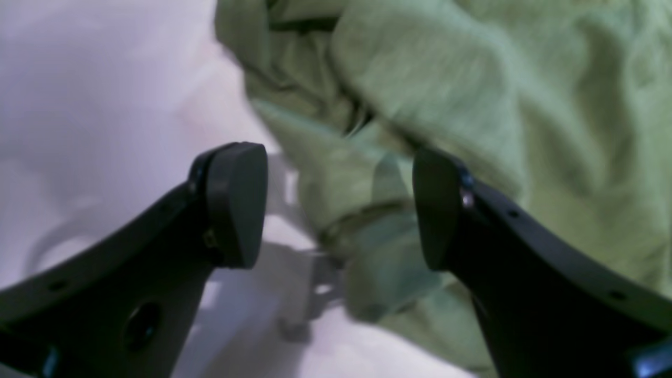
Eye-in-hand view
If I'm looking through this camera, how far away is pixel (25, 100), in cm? It's roughly 17.9 cm from the lens.
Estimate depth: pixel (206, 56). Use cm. 17.3 cm, roughly.
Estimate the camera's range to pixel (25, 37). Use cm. Estimated at 17.4 cm.
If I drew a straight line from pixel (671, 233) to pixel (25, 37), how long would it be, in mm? Estimated: 414 mm.
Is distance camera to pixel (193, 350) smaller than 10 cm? Nope
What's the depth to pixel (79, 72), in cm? Depth: 17.6 cm.
